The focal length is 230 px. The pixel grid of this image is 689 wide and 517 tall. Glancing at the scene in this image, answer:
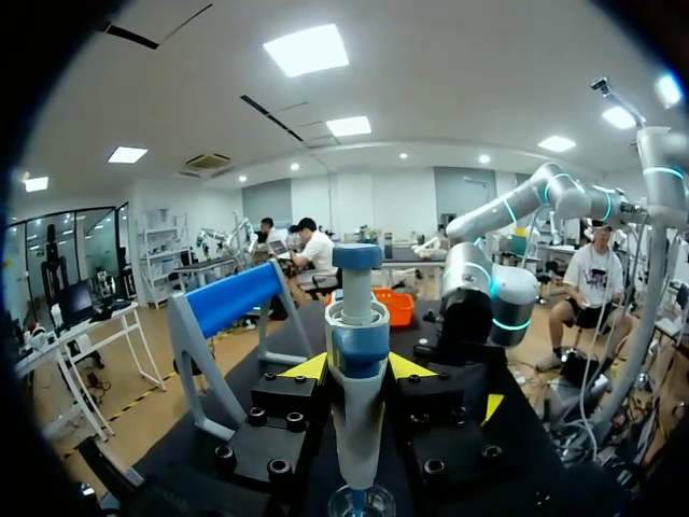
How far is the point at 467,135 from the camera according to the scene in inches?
122.20

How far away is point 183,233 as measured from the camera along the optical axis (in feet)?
12.816

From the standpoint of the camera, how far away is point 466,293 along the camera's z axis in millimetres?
270

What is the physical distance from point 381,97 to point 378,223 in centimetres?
344.2

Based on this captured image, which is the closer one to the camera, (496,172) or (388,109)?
(388,109)

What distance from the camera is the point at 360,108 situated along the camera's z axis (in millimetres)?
2404

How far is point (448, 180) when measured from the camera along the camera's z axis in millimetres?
5105

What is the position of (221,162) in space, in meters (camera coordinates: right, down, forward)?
(-2.567, -2.056, 3.467)

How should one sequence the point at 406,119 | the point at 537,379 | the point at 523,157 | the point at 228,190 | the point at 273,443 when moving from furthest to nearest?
the point at 228,190, the point at 523,157, the point at 406,119, the point at 537,379, the point at 273,443

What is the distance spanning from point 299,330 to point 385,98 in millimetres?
2787

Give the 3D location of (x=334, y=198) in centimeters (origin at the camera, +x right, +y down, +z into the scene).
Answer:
(-53.1, -176.5, 549.0)

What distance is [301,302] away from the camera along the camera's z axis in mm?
2563

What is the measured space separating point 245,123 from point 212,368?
3.198 m

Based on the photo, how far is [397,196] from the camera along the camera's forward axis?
5.301 m

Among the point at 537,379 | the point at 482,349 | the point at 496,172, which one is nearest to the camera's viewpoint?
the point at 482,349

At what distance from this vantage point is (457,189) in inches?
201.77

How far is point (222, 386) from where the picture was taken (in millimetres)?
241

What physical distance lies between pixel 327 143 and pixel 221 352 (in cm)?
366.5

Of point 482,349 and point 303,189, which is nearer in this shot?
point 482,349

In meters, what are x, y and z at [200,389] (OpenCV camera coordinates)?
(-1.158, 0.896, 1.246)

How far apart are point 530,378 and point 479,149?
3.987 m

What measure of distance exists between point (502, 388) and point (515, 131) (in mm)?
3986
